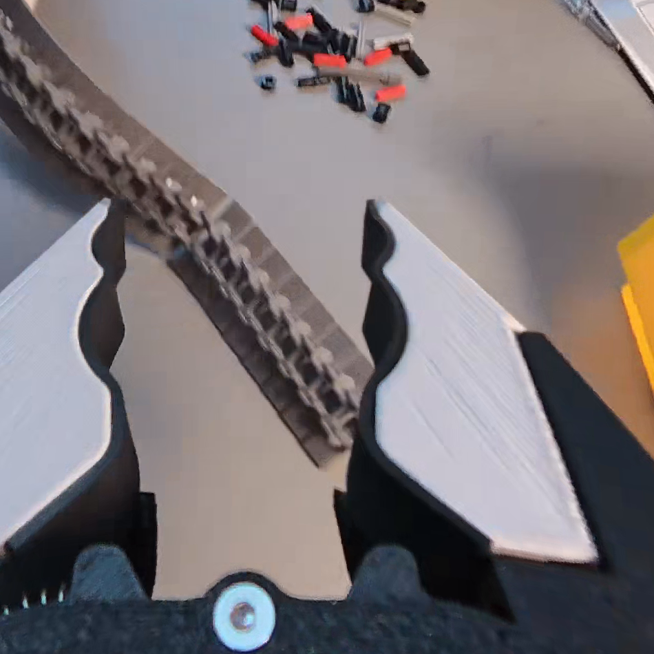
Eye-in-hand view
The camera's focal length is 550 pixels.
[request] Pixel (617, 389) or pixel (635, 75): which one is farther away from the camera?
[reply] pixel (635, 75)
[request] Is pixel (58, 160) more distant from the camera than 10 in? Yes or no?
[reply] no
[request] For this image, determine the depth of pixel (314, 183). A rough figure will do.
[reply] 10 in
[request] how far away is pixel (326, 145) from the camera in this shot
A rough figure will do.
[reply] 10 in
